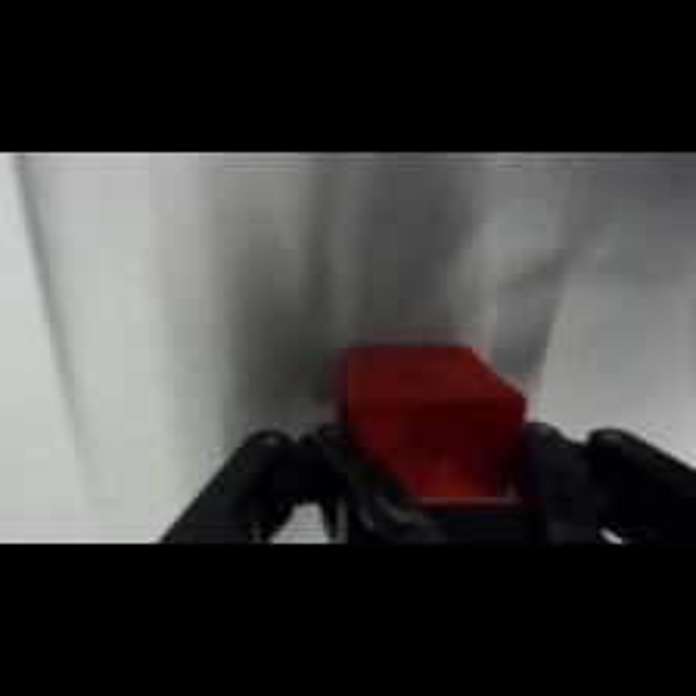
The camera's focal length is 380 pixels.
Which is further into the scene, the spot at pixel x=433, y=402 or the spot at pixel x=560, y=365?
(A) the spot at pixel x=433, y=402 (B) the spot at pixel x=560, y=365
B
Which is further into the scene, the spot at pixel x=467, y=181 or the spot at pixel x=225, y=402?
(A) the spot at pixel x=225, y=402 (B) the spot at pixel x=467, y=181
A
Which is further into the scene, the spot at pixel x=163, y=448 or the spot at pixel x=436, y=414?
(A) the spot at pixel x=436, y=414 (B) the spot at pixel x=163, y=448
B
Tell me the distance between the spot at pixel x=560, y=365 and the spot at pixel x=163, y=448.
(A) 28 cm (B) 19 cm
B
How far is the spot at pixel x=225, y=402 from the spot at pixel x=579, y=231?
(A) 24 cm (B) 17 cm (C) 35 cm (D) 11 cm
B
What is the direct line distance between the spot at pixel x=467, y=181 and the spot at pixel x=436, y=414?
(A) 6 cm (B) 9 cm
B
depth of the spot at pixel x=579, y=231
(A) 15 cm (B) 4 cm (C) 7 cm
A
